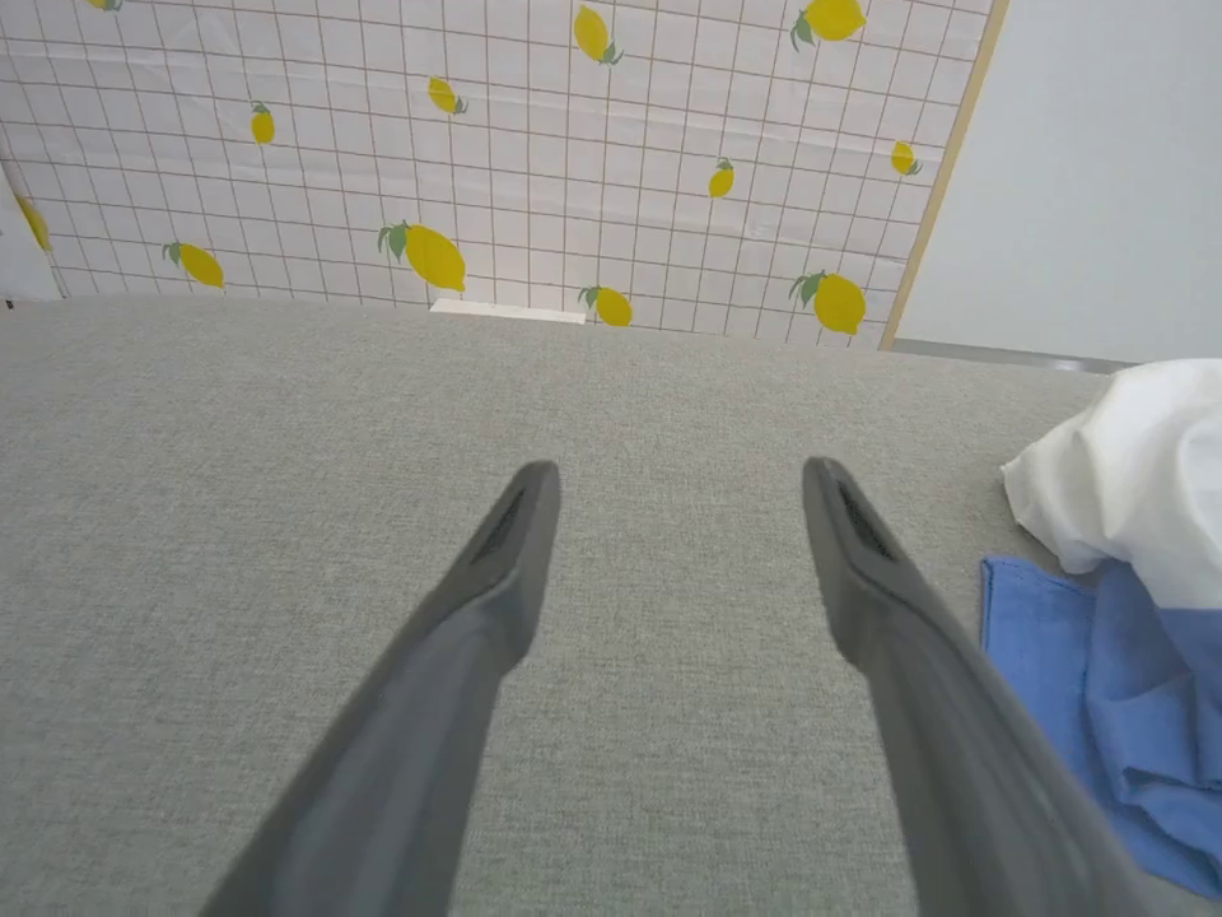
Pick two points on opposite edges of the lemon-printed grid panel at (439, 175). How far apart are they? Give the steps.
True size ≈ 125.2 cm
Opposite edges: (8, 175), (938, 175)
Apparent size = 938 − 8 = 930 px
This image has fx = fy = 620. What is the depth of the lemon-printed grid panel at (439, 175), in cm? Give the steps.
Distance = focal length × true size / apparent size = 620 × 125.2 / 930 = 83.5 cm
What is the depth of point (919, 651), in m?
0.069
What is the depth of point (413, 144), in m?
0.789
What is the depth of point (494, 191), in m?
0.824
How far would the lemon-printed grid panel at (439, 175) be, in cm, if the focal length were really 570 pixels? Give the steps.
Distance = focal length × true size / apparent size = 570 × 125.2 / 930 = 76.7 cm
